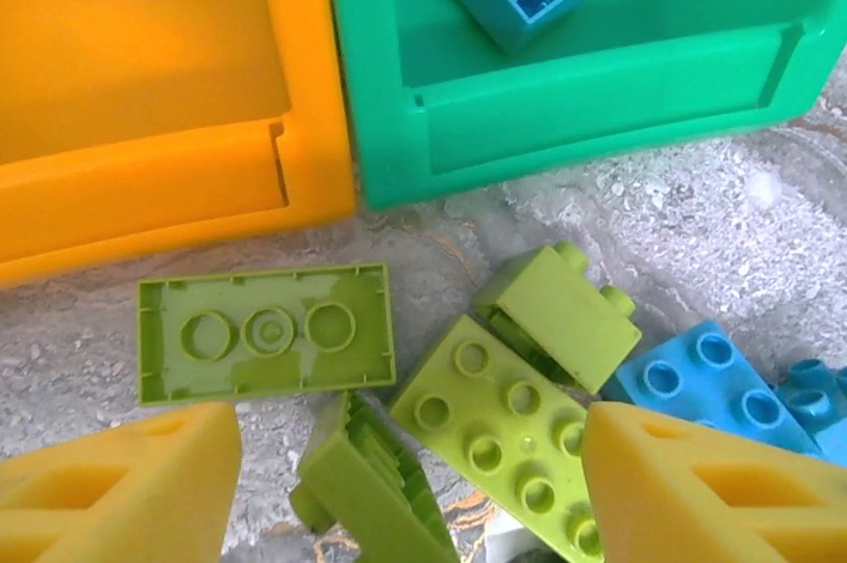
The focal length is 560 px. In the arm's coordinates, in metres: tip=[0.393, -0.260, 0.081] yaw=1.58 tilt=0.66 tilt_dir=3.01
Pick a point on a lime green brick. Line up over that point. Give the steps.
Lime green brick: at (570, 327)
Spot straight below the gripper: (392, 405)
Offset right in the image ≈ 0.040 m
Offset up in the image ≈ 0.019 m
Image right, in the arm's axes = (cos(yaw), sin(yaw)) = (cos(1.58), sin(1.58)) = (-0.009, 1.000)
Image up, in the arm's axes = (-sin(yaw), cos(yaw)) = (-1.000, -0.009)
Move = offset right × image right + offset up × image up = 0.040 × (-0.009, 1.000) + 0.019 × (-1.000, -0.009) = (-0.019, 0.040) m
Target = tip + move = (0.393, -0.260) + (-0.019, 0.040) = (0.374, -0.220) m
Length of the move = √((-0.019)² + 0.040²) = 0.044 m
Lined up already (within 0.02 m)? 0.044 ≥ 0.02, so no
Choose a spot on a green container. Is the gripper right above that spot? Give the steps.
Green container: at (431, 90)
Spot straight below the gripper: (392, 405)
Offset right in the image ≈ 0.006 m
Offset up in the image ≈ 0.068 m
Image right, in the arm's axes = (cos(yaw), sin(yaw)) = (cos(1.58), sin(1.58)) = (-0.009, 1.000)
Image up, in the arm's axes = (-sin(yaw), cos(yaw)) = (-1.000, -0.009)
Move = offset right × image right + offset up × image up = 0.006 × (-0.009, 1.000) + 0.068 × (-1.000, -0.009) = (-0.068, 0.005) m
Target = tip + move = (0.393, -0.260) + (-0.068, 0.005) = (0.325, -0.255) m
Length of the move = √((-0.068)² + 0.005²) = 0.068 m
Lined up (within 0.02 m)? 0.068 ≥ 0.02, so no
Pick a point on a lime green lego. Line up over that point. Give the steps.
Lime green lego: at (475, 404)
Spot straight below the gripper: (392, 405)
Offset right in the image ≈ 0.020 m
Offset up in the image ≈ 0.000 m
Image right, in the arm's axes = (cos(yaw), sin(yaw)) = (cos(1.58), sin(1.58)) = (-0.009, 1.000)
Image up, in the arm's axes = (-sin(yaw), cos(yaw)) = (-1.000, -0.009)
Move = offset right × image right + offset up × image up = 0.020 × (-0.009, 1.000) + 0.000 × (-1.000, -0.009) = (0.000, 0.020) m
Target = tip + move = (0.393, -0.260) + (0.000, 0.020) = (0.393, -0.240) m
Length of the move = √(0.000² + 0.020²) = 0.02000 m
Lined up already (within 0.02 m)? 0.02000 ≥ 0.02, so no
